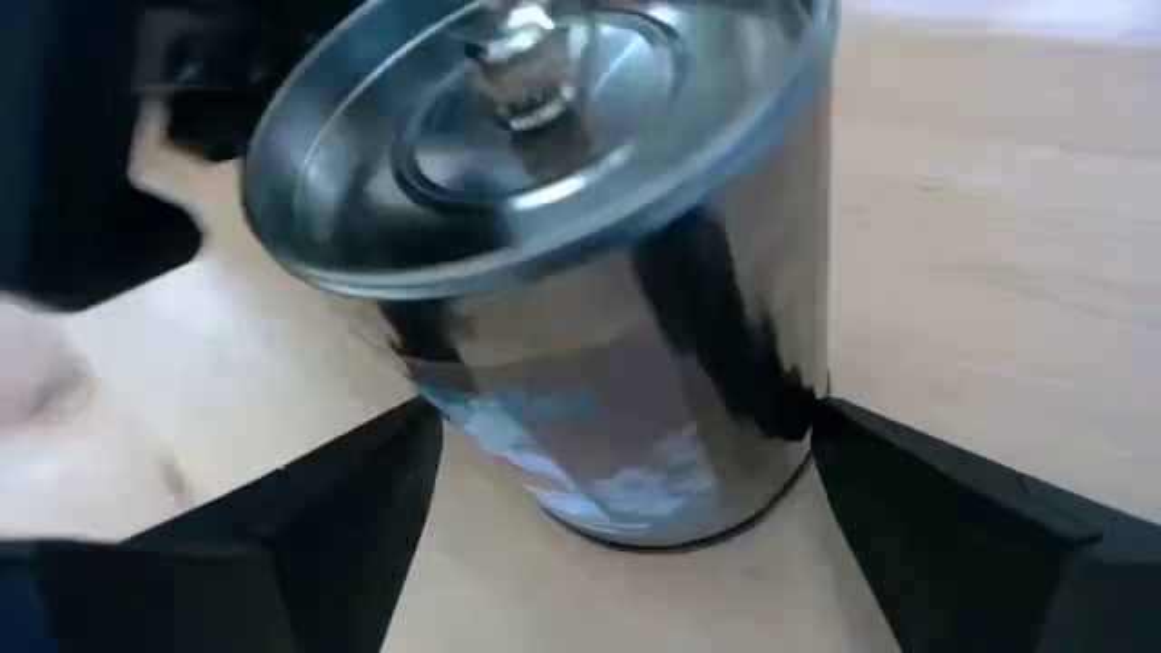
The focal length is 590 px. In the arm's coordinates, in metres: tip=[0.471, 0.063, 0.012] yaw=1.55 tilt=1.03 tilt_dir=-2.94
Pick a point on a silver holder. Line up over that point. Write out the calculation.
Silver holder: pixel (565, 289)
Where the gripper would land: (635, 422)
Gap right in the image ≈ 0.008 m (measured in the arm's xy plane; from this camera angle, the point appears left of the landing spot)
Gap up in the image ≈ -0.015 m (measured in the arm's xy plane; from this camera angle, the point appears above the landing spot)
Image right, in the arm's axes = (cos(yaw), sin(yaw)) = (cos(1.55), sin(1.55)) = (0.021, 1.000)
Image up, in the arm's axes = (-sin(yaw), cos(yaw)) = (-1.000, 0.021)
Move = gap right × image right + gap up × image up = 0.008 × (0.021, 1.000) + (-0.015) × (-1.000, 0.021) = (0.015, 0.008) m
Target = tip + move = (0.471, 0.063) + (0.015, 0.008) = (0.486, 0.071) m
Length of the move = √(0.015² + 0.008²) = 0.017 m
Lined up before moving (within 0.02 m)? 0.017 < 0.02, so yes
